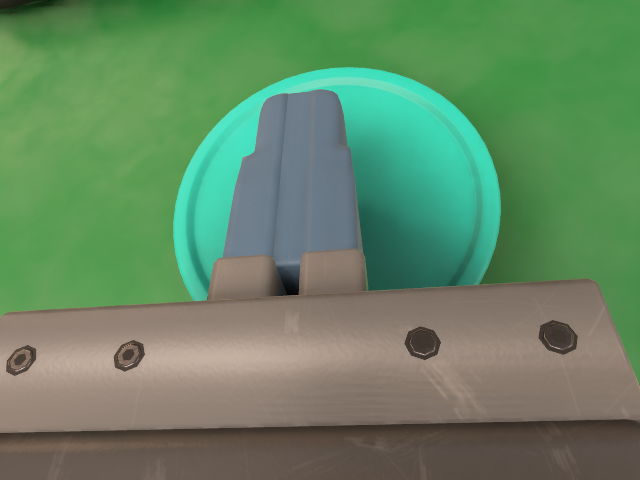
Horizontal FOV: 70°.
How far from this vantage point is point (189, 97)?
246 millimetres

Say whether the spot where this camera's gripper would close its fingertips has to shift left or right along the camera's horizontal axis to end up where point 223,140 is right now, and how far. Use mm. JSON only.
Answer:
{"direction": "left", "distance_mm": 32}

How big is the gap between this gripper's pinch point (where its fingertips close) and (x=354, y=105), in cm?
3.7

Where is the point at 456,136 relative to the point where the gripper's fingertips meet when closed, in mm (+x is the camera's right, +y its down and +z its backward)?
(46, -7, -15)

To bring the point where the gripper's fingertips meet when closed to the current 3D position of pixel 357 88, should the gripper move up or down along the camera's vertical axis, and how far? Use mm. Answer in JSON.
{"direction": "up", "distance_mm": 27}

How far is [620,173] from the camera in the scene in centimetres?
18.9

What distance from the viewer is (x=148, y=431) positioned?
61 millimetres

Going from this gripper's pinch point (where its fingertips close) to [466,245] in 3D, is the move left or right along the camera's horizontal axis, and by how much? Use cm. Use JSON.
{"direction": "right", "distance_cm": 4.5}

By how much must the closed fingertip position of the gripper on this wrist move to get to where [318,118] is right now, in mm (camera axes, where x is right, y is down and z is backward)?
(2, -2, 24)

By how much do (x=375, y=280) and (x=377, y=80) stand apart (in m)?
0.07

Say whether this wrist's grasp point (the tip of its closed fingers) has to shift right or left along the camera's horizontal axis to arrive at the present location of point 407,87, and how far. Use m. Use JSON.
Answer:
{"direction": "right", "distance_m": 0.032}

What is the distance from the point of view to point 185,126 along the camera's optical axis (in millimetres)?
239

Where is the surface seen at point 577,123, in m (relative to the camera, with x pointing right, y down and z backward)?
(0.114, -0.051, -0.200)

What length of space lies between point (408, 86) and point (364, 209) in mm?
47

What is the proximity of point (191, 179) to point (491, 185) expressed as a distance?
0.10 m

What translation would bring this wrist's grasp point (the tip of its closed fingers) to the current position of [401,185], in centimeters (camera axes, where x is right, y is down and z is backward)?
(2.8, 0.9, -1.3)

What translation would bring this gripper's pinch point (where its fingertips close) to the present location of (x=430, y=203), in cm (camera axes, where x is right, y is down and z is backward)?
(3.6, 1.5, -0.9)

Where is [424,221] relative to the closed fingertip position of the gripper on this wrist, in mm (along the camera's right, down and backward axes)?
(34, 21, -8)

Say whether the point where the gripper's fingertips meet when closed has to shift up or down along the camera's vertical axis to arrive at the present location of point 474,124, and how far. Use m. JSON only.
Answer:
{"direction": "up", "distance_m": 0.027}

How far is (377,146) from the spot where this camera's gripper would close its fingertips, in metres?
0.03
